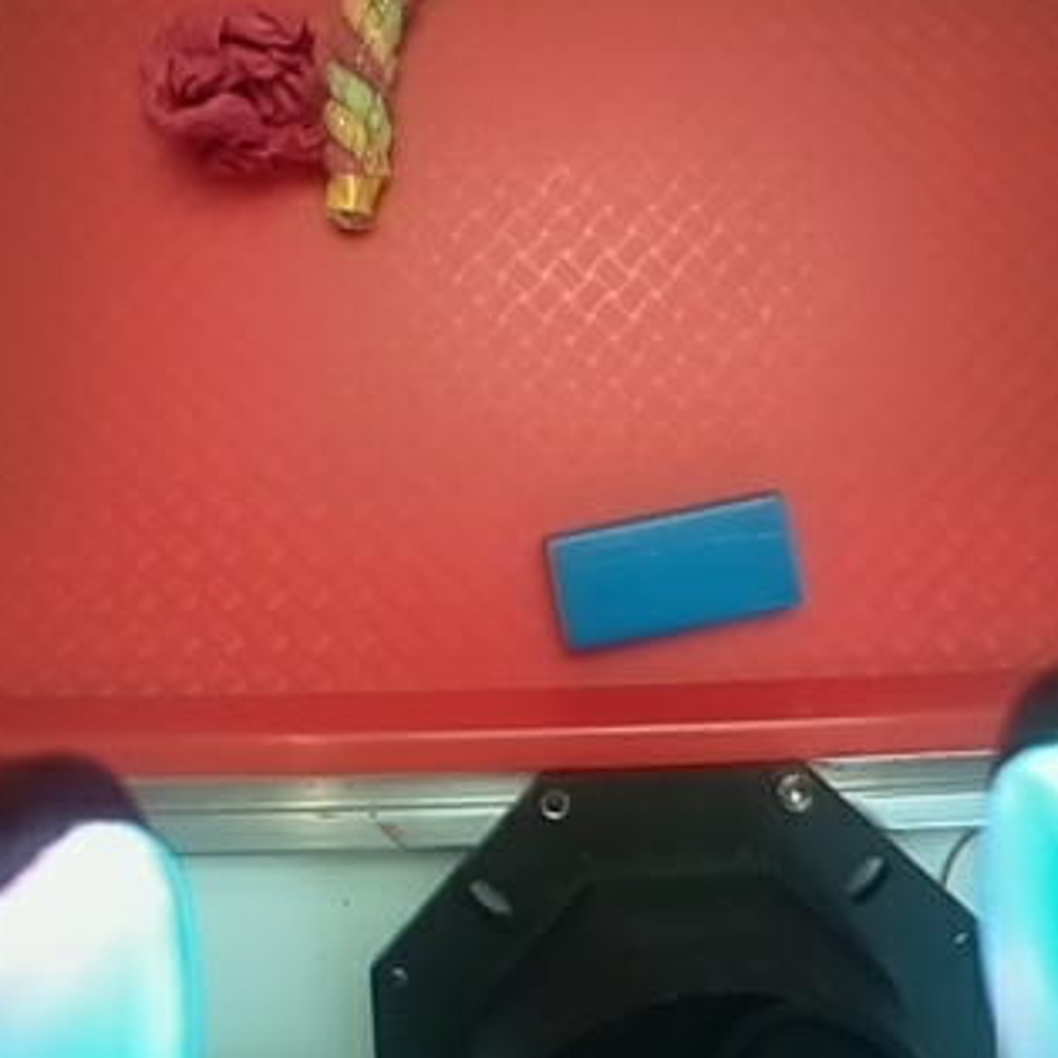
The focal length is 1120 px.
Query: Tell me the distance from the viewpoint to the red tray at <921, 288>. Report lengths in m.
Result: 0.30 m
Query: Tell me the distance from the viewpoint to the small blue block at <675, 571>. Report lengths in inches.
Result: 11 in
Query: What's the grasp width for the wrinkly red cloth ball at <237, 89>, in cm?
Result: 5 cm
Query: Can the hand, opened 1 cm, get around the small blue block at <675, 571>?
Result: no
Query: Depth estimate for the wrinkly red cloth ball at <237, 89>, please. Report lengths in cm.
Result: 28 cm
